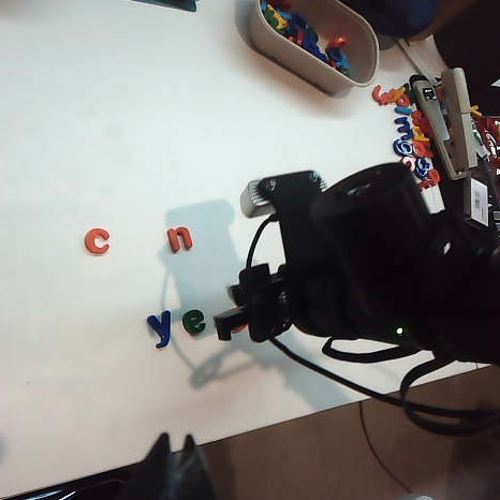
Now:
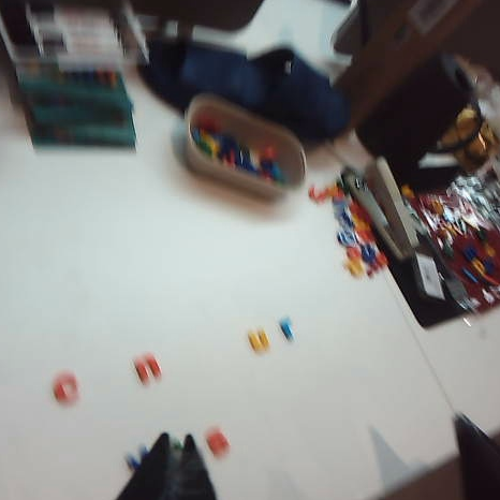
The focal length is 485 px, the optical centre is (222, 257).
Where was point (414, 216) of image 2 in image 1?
[477, 137]
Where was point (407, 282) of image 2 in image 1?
[454, 203]
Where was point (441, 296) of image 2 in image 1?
[485, 224]
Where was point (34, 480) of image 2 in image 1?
[63, 319]
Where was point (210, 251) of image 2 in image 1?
[259, 135]
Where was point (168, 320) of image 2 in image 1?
[207, 196]
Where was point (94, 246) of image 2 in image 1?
[142, 106]
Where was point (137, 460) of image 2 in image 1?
[160, 321]
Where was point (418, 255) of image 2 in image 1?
[472, 177]
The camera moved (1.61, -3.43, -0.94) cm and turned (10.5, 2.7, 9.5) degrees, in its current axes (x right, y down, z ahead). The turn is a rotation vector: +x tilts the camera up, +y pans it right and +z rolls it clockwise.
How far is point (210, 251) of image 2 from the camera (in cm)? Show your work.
In image 1: (259, 135)
Lens distortion: small
Corrected for the turn = (259, 135) rotated by (-10.5, -2.7, -9.5) degrees = (223, 224)
Disparity in y = 224 − 251 = -27 px
Pixels from centre = 224 − 257 = -33 px
Depth = (focal length × move down − pixels from centre × move ahead) ÷ disparity = (485 × (-3.43) − (-33) × (-0.94)) ÷ (-27) = (-1663.55 − 31.02) ÷ (-27) = -1694.57 ÷ (-27) = 62.8 cm
